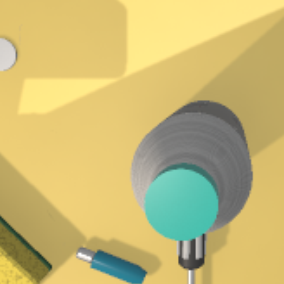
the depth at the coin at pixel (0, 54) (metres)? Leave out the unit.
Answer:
0.395
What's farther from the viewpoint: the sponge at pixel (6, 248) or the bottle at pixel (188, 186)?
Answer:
sponge
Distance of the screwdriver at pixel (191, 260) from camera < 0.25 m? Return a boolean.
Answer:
false
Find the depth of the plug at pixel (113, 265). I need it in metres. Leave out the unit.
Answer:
0.392
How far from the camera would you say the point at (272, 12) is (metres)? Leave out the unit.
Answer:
0.357
